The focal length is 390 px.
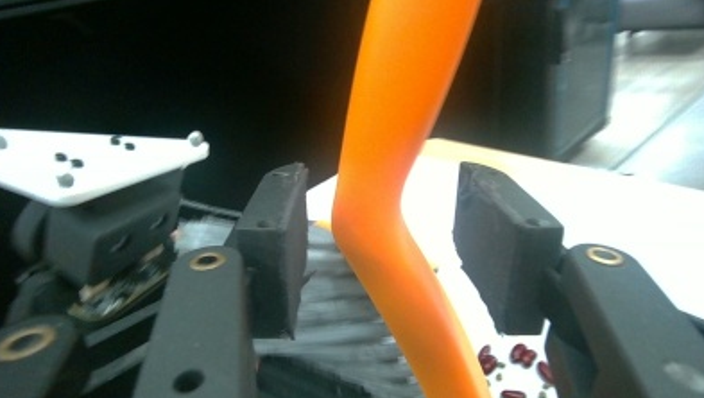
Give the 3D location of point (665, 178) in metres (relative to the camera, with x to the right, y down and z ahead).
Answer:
(1.245, -0.082, 1.527)

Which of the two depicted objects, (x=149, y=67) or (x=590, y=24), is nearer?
(x=149, y=67)

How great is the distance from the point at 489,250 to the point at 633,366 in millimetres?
36

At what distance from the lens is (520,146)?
5.120 ft

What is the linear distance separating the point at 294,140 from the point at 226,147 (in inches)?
9.21

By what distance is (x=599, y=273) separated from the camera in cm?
6.0

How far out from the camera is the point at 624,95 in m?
2.285

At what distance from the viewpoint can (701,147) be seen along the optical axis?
1.657 metres

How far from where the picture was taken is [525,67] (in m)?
1.404

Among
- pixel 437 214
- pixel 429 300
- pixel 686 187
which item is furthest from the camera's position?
pixel 686 187

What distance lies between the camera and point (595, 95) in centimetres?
179.9

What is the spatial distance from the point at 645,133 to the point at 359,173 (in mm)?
2308

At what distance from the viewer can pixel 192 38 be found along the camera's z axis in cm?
101.6

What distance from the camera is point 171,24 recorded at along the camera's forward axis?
977 mm

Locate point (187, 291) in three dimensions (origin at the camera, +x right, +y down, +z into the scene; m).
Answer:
(-0.028, 0.016, 0.066)

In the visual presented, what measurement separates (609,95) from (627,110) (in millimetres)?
304

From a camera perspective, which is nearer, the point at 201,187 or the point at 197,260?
the point at 197,260

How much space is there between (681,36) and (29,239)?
4147 millimetres

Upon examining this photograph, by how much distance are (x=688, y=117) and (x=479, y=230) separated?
2.482 meters

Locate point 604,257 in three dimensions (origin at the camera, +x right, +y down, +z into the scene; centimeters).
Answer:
(4.2, 1.0, 6.5)

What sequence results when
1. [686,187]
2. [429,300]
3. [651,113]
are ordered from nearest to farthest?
1. [429,300]
2. [686,187]
3. [651,113]

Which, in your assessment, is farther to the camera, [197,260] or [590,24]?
[590,24]

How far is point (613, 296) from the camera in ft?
0.182
